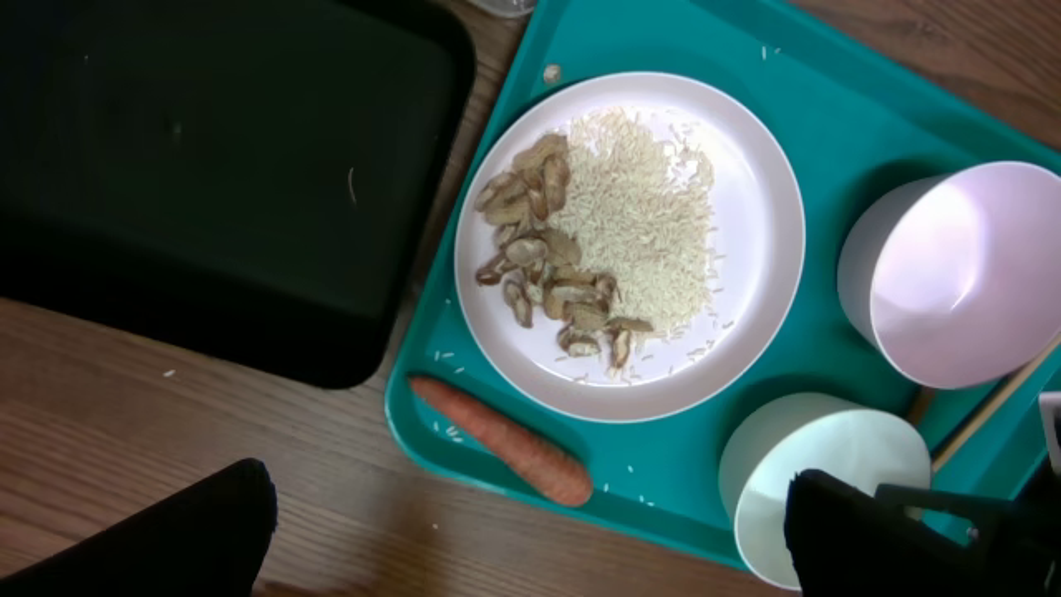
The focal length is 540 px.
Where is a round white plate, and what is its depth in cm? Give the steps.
Location: (698, 362)
Edges: (456, 247), (803, 247)
Apparent span = 803 - 456 = 347 px
Real span ≈ 18.6 cm
Distance = focal length · real span / apparent span = 540 · 18.6 / 347 = 28.9 cm
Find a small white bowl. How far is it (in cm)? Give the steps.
Location: (949, 281)
Edges: (949, 176), (949, 387)
Apparent span = 387 - 176 = 211 px
Real span ≈ 11.6 cm
Distance = focal length · real span / apparent span = 540 · 11.6 / 211 = 29.7 cm
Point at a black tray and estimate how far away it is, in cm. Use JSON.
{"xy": [196, 110], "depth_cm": 26.1}
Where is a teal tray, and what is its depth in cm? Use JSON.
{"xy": [871, 130], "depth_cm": 29.5}
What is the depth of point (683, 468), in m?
0.345
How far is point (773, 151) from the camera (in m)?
0.274
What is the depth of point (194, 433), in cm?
31.0
